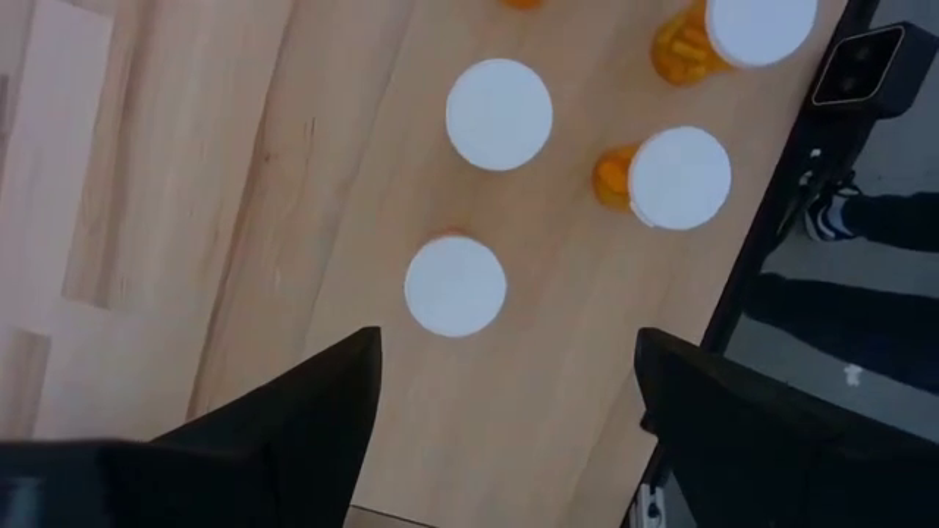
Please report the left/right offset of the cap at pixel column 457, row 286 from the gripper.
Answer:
That's 1.8 centimeters to the left.
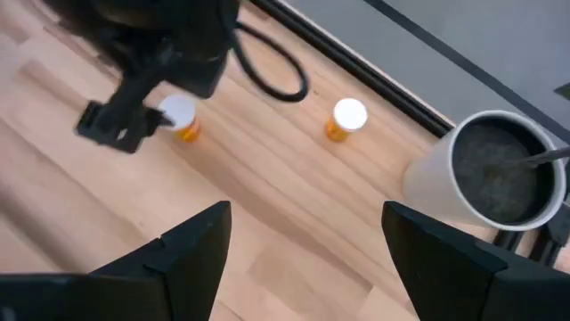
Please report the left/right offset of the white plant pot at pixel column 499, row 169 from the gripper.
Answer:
That's 22.8 centimeters to the right.
